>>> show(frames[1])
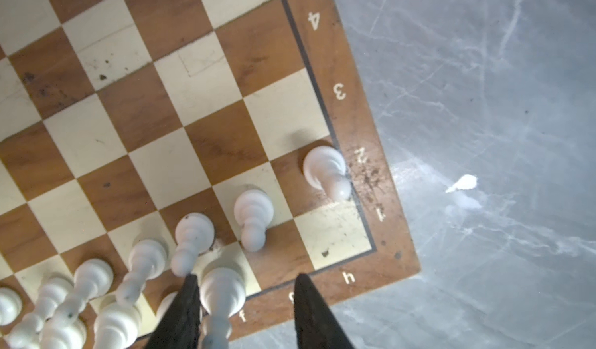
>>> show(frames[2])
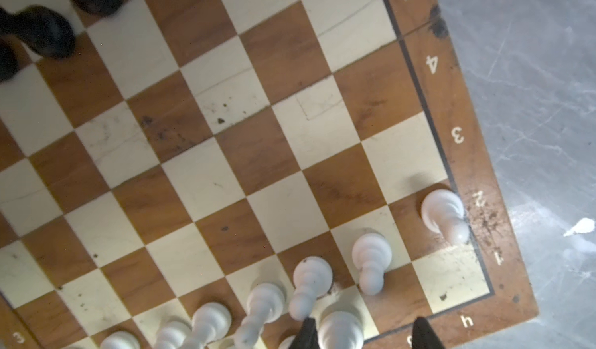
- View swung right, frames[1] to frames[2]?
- no
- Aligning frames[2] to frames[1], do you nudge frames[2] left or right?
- left
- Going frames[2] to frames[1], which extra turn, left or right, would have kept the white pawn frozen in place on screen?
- left
